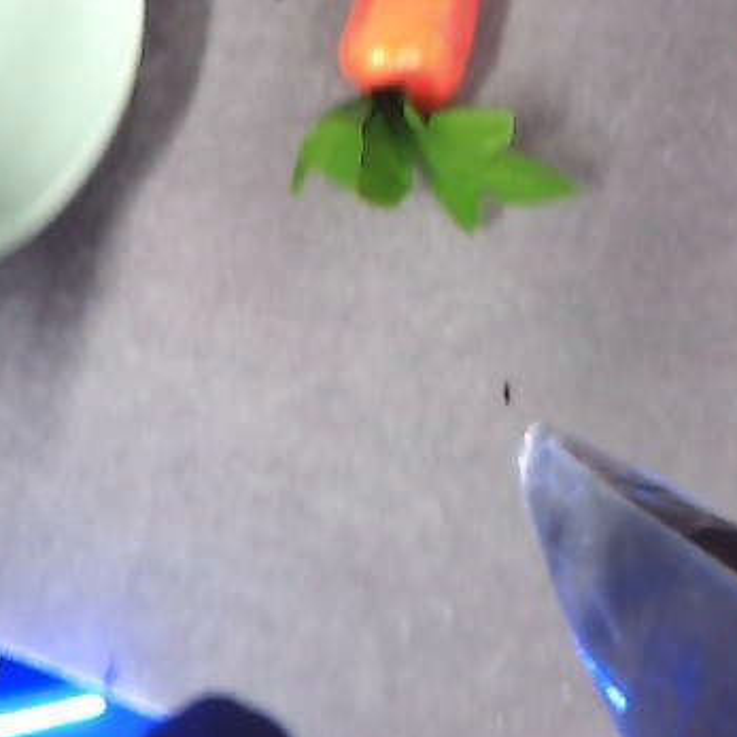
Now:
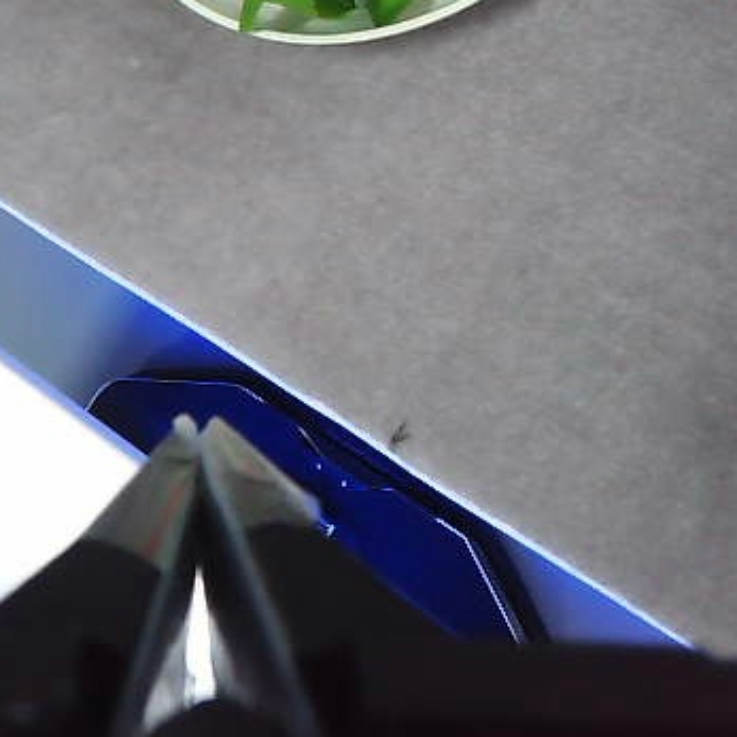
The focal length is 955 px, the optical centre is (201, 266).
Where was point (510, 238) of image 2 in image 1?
[162, 439]
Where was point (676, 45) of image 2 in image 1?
[251, 223]
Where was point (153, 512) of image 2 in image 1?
on the gripper
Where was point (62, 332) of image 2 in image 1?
out of view
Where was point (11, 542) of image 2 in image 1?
out of view
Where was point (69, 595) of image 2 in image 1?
on the gripper
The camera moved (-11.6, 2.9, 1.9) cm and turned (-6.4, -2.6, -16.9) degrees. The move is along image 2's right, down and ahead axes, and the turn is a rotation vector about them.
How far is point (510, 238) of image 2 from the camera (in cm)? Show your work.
Same point in image 1: (162, 439)
Lens distortion: small
With the camera's turn undone = (162, 439) rotated by (6.4, 2.6, 16.9) degrees = (173, 320)
Disparity in x = 173 - 510 = -337 px
Pixels from centre = 173 - 201 = -28 px
Depth = (focal length * move right - pixels from centre * move ahead) / disparity = (955 * (-11.6) - (-28) * 1.9) / (-337) = (-11078 - (-53.2)) / (-337) = -11024.8 / (-337) = 32.7 cm
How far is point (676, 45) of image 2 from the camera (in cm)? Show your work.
Same point in image 1: (251, 223)
Lens distortion: small
With the camera's turn undone = (251, 223) rotated by (6.4, 2.6, 16.9) degrees = (321, 139)
Disparity in x = 321 - 676 = -355 px
Pixels from centre = 321 - 201 = 120 px
Depth = (focal length * move right - pixels from centre * move ahead) / disparity = (955 * (-11.6) - 120 * 1.9) / (-355) = (-11078 - 228) / (-355) = -11306 / (-355) = 31.8 cm
